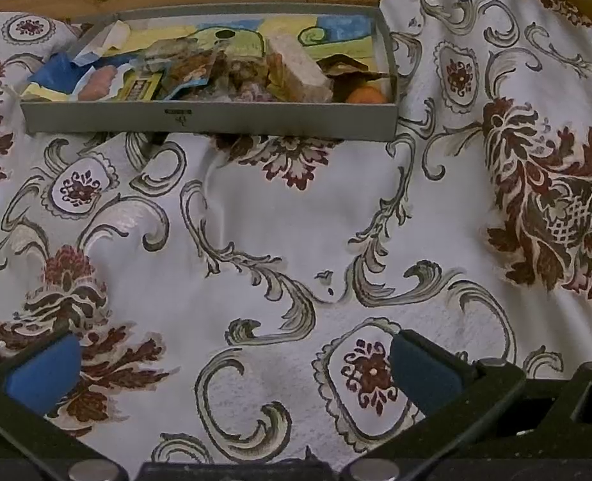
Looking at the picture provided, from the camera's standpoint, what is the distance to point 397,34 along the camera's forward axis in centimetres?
47.8

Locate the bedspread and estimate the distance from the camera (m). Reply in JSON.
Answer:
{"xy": [230, 239], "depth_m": 0.369}

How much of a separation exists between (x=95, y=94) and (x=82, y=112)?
4.1cm

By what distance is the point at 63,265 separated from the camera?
301 mm

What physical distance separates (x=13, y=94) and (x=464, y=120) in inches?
17.73

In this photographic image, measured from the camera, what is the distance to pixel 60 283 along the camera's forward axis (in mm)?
297

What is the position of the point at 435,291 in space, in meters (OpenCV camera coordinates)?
(0.088, 0.032, 0.291)

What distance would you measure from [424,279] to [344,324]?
6.3cm

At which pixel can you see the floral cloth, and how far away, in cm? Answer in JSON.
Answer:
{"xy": [165, 239], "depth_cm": 34.4}

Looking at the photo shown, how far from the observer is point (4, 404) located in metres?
0.062

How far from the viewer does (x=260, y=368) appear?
25.6 centimetres

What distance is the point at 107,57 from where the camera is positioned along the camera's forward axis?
50.8 cm

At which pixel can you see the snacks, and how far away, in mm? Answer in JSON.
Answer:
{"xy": [230, 73], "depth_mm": 417}

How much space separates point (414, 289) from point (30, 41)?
1.612 feet

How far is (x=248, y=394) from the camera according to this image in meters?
0.244

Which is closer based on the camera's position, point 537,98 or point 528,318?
point 528,318

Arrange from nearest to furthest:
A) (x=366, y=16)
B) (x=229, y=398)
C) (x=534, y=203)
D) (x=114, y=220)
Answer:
(x=229, y=398), (x=534, y=203), (x=114, y=220), (x=366, y=16)

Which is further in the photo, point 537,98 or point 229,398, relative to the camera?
point 537,98

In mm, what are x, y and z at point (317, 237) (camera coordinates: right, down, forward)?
(17, -2, 368)

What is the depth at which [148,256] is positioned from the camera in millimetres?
337

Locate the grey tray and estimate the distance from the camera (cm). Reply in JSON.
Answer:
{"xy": [210, 118], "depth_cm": 38.6}
